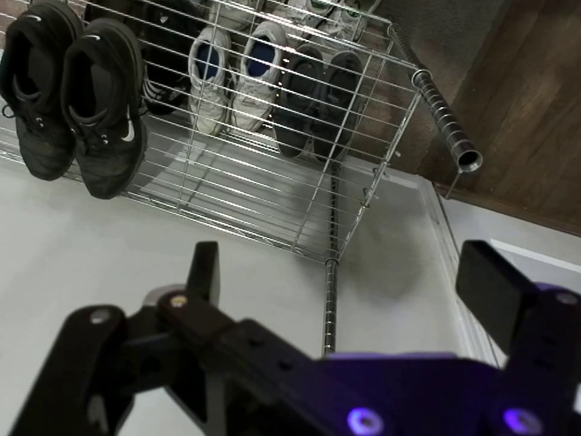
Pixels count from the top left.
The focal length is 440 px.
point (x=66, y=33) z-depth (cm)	51.9
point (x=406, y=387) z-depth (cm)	9.0
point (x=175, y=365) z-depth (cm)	11.4
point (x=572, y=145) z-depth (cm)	107.9
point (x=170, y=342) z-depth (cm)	10.9
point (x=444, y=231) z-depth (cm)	91.9
